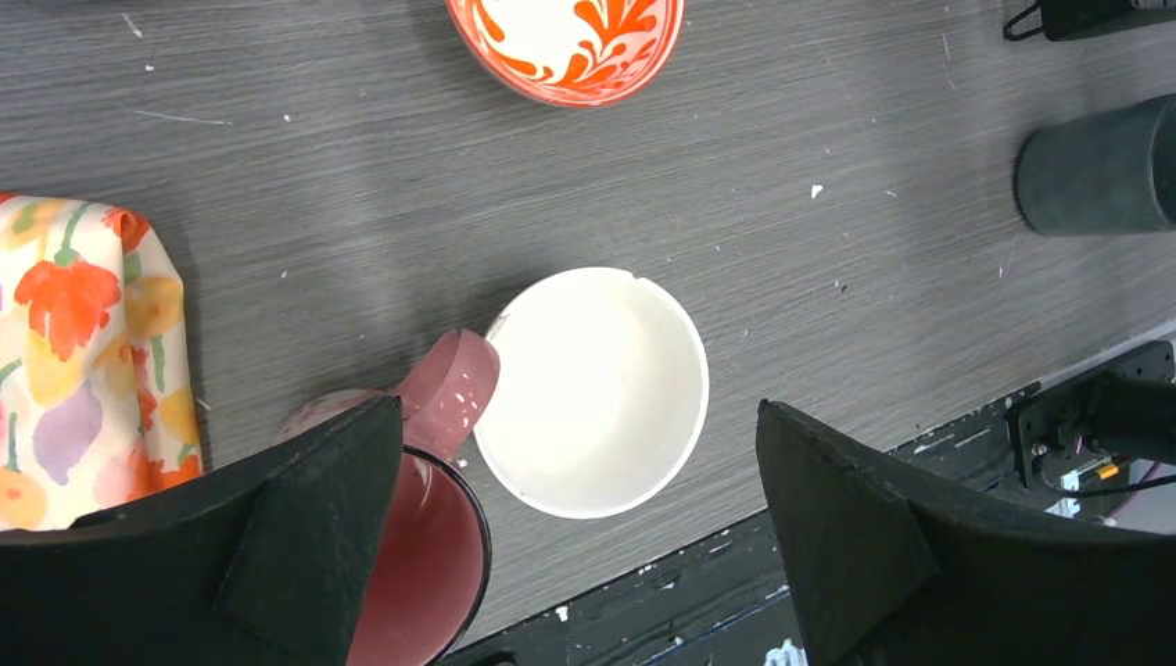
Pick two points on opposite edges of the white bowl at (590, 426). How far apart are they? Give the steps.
True size ≈ 11.4 cm
Edge pixels: (577, 517), (610, 268)
Apparent size = √((610 - 577)² + (517 - 268)²) = 251 px
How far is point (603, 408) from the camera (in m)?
0.321
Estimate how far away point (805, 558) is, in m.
0.116
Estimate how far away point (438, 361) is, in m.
0.224
